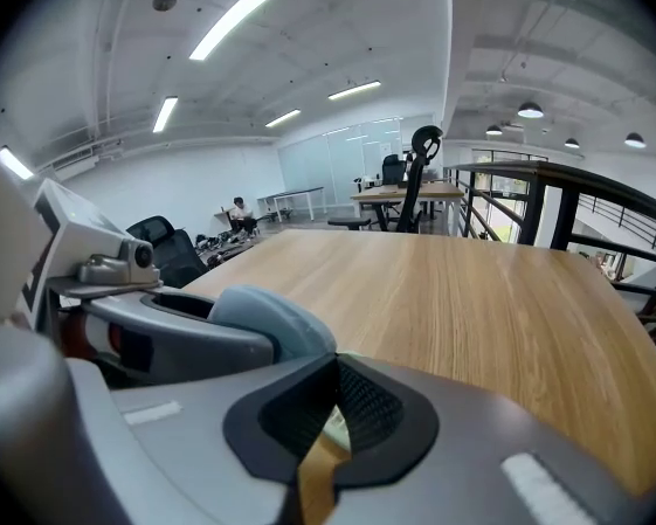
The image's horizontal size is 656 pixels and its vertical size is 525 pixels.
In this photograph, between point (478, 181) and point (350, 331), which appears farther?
point (478, 181)

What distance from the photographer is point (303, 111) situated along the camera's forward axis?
14.040ft

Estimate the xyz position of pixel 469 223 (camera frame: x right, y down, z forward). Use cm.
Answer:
(135.1, -38.1, 138.7)

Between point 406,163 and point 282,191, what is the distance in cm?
462.6

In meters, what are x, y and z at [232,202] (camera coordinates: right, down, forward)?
(-2.805, -1.742, 4.720)

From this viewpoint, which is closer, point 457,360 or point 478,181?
point 457,360

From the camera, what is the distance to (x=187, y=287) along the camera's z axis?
1.567 feet

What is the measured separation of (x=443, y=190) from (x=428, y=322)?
156.2 centimetres

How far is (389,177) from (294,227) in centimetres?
238.3

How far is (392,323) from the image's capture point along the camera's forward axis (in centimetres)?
24.7

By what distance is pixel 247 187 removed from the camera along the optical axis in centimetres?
499.7

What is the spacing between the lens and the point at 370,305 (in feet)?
0.953

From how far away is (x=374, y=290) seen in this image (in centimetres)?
32.4

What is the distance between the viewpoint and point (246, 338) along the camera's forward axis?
0.260ft

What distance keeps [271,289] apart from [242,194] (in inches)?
219.34

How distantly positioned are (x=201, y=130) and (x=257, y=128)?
66.85 inches

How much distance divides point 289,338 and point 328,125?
5717mm

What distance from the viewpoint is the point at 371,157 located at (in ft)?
13.889

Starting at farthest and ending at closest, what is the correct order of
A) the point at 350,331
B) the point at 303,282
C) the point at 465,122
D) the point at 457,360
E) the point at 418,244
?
the point at 465,122 → the point at 418,244 → the point at 303,282 → the point at 350,331 → the point at 457,360

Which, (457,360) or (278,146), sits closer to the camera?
(457,360)

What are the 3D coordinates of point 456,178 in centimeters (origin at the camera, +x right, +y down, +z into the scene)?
(190.7, -128.3, 212.9)

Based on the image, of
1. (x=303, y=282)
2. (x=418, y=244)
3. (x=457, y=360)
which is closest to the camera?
(x=457, y=360)

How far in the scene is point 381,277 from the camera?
35.6 centimetres
